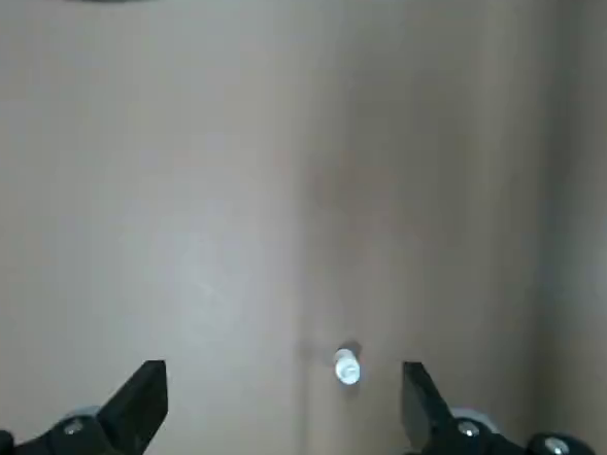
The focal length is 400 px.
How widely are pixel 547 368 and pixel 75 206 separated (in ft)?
2.48

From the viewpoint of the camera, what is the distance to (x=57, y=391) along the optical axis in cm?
58.2

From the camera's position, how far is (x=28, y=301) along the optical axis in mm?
568

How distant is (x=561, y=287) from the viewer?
61.3 centimetres

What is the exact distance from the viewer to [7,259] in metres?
0.56

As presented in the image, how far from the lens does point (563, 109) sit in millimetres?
587

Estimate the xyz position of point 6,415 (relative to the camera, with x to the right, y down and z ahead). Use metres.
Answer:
(-0.436, 0.277, 0.581)

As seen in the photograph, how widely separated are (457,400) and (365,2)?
0.61 meters

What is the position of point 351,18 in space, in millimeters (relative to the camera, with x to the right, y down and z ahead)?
(67, -291, 558)

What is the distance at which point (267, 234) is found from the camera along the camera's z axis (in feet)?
1.90

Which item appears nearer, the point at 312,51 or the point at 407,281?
the point at 312,51

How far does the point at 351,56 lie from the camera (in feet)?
1.85

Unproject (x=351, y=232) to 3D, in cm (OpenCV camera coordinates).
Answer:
(7.1, 0.7, 58.6)

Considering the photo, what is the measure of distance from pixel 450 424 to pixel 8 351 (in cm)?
67.5

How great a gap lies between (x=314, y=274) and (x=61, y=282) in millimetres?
363

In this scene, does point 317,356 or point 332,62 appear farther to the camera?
point 317,356

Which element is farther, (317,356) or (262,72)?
(317,356)

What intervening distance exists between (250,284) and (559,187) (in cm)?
48.6

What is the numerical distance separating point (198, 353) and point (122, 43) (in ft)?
1.47

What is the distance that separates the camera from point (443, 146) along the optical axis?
58.2 centimetres

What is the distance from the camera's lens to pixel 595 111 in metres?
0.59
